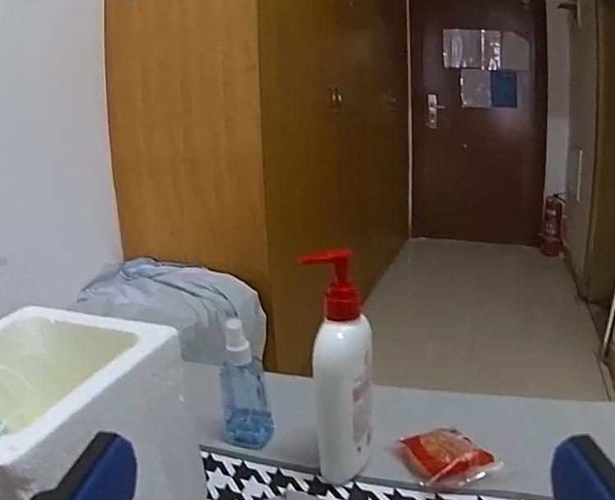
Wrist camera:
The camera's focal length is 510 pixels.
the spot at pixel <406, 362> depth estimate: 2.100 meters
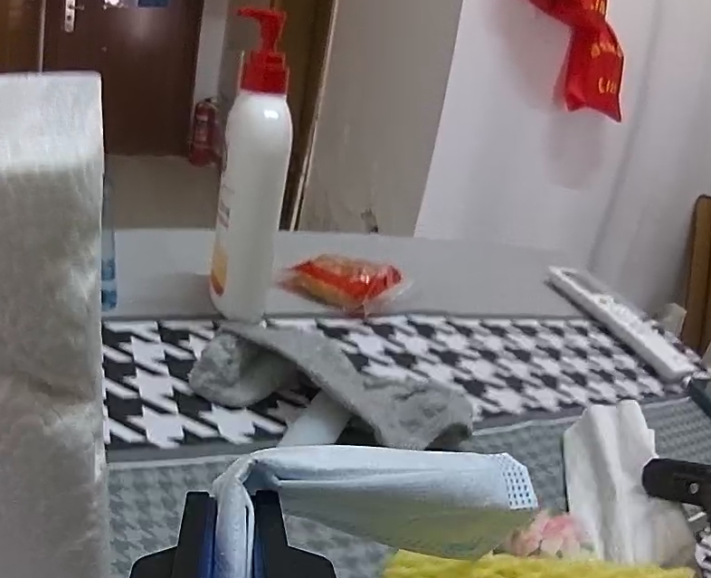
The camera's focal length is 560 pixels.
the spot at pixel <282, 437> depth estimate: 0.271 meters
